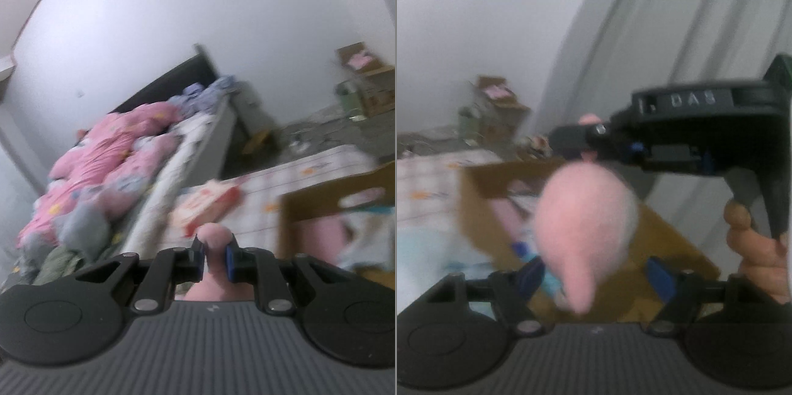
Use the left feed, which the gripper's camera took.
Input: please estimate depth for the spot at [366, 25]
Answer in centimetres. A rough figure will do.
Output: About 83 cm.
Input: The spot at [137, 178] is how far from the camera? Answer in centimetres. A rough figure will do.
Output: About 89 cm.
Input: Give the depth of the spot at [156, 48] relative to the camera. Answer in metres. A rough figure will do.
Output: About 1.66 m.
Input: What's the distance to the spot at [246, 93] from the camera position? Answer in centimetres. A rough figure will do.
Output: About 165 cm.
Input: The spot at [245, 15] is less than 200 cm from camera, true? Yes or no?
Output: Yes.
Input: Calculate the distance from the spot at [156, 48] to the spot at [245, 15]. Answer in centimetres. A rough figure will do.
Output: About 84 cm.
